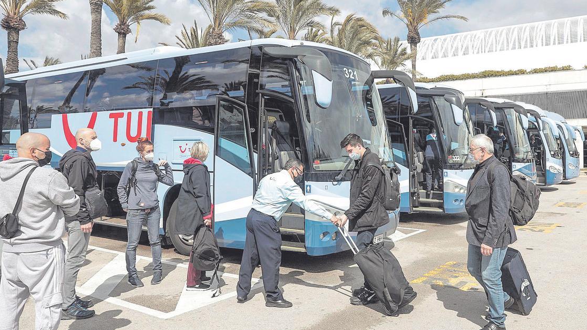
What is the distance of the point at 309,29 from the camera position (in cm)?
2658

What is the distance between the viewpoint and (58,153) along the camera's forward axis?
10483 mm

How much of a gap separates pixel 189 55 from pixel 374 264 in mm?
5198

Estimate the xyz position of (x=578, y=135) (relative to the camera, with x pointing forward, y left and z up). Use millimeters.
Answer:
(34043, -20054, 2096)

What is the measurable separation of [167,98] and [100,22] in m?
12.1

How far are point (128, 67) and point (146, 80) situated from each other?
2.30ft

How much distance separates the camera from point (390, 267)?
550 centimetres

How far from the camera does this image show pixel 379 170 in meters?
5.73

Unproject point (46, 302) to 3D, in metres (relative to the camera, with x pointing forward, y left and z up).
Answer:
(3.84, 1.95, -1.09)

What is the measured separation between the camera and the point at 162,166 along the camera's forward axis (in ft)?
22.0

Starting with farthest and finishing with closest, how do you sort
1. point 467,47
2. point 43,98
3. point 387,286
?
1. point 467,47
2. point 43,98
3. point 387,286

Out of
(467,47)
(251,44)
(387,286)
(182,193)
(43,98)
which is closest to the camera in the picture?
(387,286)

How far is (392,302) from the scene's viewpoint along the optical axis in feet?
17.6

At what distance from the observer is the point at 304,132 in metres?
7.02

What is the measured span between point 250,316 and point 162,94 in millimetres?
4863

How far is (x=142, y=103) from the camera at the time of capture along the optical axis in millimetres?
9110

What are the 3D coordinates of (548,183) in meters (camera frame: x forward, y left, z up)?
(19.58, -10.32, -0.76)

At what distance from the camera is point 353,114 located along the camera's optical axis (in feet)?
25.5

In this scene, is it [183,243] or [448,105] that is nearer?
[183,243]

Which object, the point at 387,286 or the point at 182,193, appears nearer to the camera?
the point at 387,286

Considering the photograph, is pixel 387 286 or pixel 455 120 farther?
pixel 455 120

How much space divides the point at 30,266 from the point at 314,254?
3.98 meters

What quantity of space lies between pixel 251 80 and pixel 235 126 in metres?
0.77
